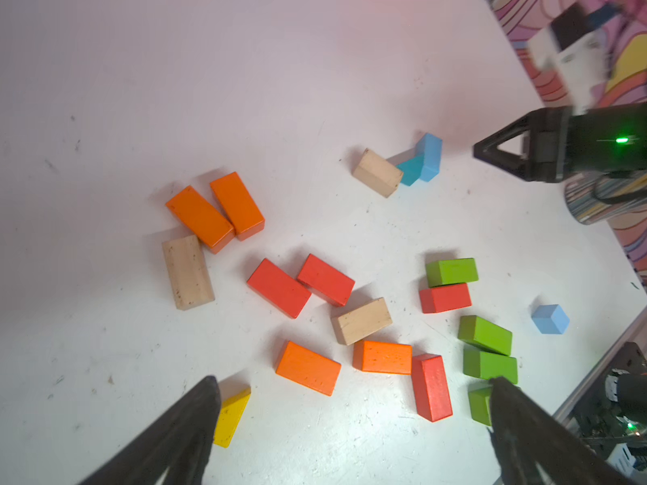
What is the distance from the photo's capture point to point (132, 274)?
0.278 m

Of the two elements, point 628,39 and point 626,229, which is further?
point 626,229

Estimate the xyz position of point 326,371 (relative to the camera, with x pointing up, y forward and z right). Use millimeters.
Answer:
(-119, 270, 4)

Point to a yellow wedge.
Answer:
(231, 414)

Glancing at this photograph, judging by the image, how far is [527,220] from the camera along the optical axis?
43.0 centimetres

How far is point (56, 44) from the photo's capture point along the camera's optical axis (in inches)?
12.38

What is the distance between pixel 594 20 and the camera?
21.7cm

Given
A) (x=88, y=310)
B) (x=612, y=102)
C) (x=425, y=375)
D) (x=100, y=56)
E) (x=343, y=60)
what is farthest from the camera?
(x=612, y=102)

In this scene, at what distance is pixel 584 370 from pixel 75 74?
0.758 metres

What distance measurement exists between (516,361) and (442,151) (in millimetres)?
301

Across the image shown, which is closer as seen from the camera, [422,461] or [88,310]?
[88,310]

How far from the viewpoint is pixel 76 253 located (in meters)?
0.272

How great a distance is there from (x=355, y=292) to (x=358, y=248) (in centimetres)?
5.2

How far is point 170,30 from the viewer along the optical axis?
352 millimetres

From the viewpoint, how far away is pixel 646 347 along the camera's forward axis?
0.429 meters

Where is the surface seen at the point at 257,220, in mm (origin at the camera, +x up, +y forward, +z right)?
(22, 289, -66)

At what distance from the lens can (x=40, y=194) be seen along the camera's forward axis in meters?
0.277

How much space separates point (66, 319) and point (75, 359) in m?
0.033
